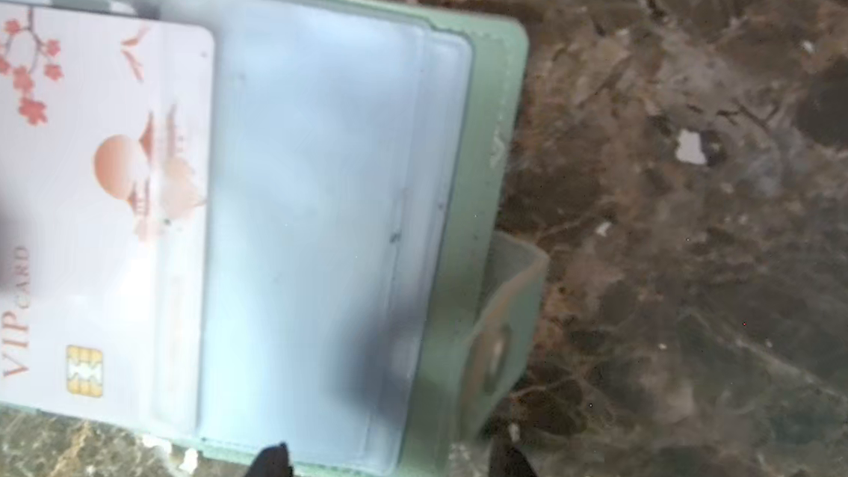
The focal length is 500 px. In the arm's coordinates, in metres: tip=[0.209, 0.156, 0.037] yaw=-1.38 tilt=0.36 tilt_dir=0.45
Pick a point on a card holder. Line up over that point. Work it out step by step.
Card holder: pixel (480, 111)
Where the gripper would land: (387, 408)
Gap right in the picture ≈ 0.019 m
Gap up in the picture ≈ 0.063 m
Picture right, in the arm's axes = (cos(yaw), sin(yaw)) = (cos(-1.38), sin(-1.38)) = (0.190, -0.982)
Picture up, in the arm's axes = (-sin(yaw), cos(yaw)) = (0.982, 0.190)
Move = gap right * picture right + gap up * picture up = 0.019 * (0.190, -0.982) + 0.063 * (0.982, 0.190) = (0.065, -0.007) m
Target = tip + move = (0.209, 0.156) + (0.065, -0.007) = (0.274, 0.149) m
Length of the move = sqrt(0.065^2 + (-0.007)^2) = 0.065 m
Lined up before the move (within 0.02 m)? 0.065 >= 0.02, so no
